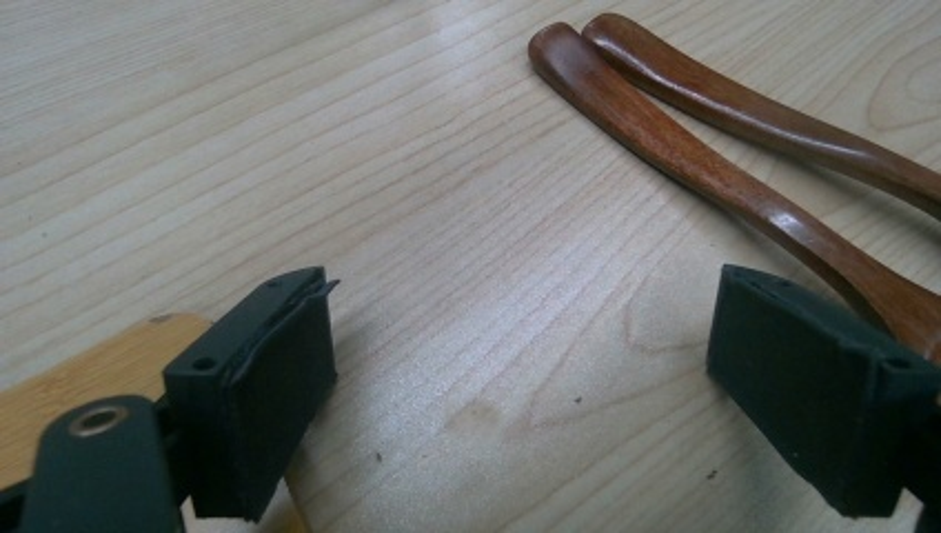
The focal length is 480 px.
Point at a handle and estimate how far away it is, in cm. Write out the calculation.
Position in the image: (717, 101)
Endpoints: (753, 141), (774, 100)
Size in pixels = √((774 − 753)² + (141 − 100)²) = 46 px
Physical size ≈ 1.3 cm
Depth = focal length × physical size ÷ size in pixels = 480 × 1.3 ÷ 46 = 13.6 cm
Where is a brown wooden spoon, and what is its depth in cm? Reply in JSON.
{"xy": [886, 298], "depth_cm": 9.5}
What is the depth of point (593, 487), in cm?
9.1
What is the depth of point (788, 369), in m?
0.07
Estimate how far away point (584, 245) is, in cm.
11.6
